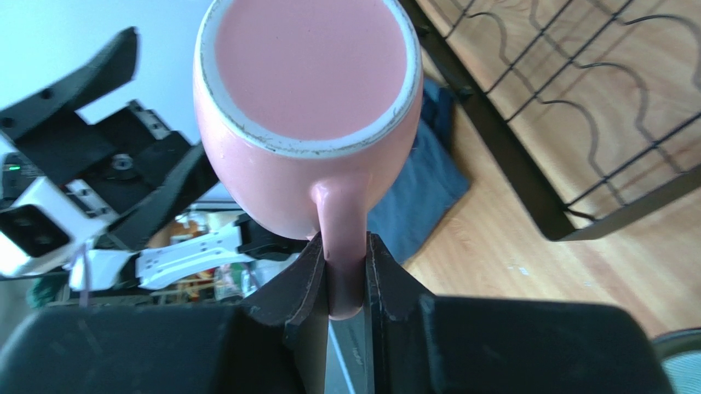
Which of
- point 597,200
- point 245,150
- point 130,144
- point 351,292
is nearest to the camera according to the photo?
point 245,150

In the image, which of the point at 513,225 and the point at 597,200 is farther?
the point at 513,225

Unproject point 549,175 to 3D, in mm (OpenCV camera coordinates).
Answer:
(177, -17, 306)

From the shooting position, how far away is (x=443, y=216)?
0.409 m

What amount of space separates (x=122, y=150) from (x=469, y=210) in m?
0.340

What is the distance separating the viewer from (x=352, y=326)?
1.850 feet

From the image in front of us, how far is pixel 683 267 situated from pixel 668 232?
23 mm

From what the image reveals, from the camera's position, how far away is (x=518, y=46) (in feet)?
1.087

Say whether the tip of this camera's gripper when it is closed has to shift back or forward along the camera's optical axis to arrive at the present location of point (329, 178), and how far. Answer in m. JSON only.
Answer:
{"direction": "back", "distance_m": 0.051}

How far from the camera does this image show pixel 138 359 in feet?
0.101

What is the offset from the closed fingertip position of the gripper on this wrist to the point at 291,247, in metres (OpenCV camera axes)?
(-0.089, 0.068, 0.434)

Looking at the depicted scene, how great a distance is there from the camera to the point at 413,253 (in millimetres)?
442

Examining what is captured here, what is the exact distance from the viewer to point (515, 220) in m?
0.334

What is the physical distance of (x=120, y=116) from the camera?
12.07 inches

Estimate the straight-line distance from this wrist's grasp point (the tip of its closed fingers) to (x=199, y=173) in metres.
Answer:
0.187

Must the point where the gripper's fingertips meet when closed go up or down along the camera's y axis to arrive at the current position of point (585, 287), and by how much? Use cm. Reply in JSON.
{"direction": "down", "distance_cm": 5.6}

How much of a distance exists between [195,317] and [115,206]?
310mm

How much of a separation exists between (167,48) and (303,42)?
656 millimetres

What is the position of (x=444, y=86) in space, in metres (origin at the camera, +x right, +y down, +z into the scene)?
(0.114, -0.126, 0.405)

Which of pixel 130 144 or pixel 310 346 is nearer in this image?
pixel 310 346

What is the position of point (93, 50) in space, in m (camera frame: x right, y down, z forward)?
(-0.429, -0.247, 0.593)

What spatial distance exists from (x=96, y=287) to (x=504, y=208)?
56.6 cm

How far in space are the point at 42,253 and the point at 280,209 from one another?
0.239 meters

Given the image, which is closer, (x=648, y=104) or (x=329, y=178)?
(x=329, y=178)

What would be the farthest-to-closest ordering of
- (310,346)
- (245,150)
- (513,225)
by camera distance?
1. (513,225)
2. (245,150)
3. (310,346)

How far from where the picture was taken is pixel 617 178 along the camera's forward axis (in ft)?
0.859

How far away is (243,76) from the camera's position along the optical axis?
91 millimetres
